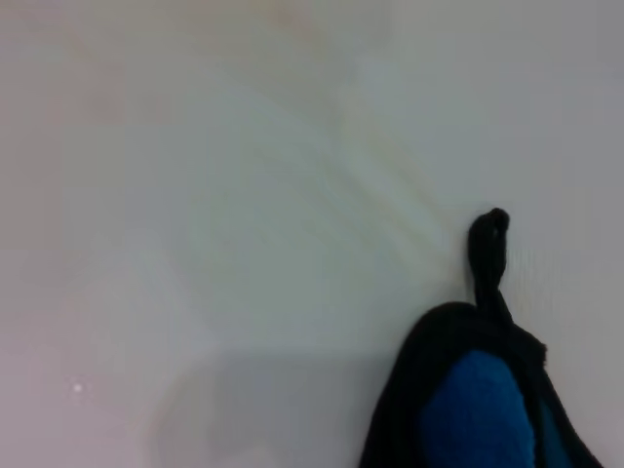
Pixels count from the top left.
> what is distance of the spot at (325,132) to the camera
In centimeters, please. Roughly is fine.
Depth: 19 centimeters.
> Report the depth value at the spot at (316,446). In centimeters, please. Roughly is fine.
Roughly 16 centimeters from the viewpoint.
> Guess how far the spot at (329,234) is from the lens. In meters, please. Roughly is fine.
Its depth is about 0.18 meters.
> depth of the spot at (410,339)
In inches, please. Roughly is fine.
7 inches.
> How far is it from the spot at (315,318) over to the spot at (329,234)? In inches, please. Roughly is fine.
Close to 1 inch.
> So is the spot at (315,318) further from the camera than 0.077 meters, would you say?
yes
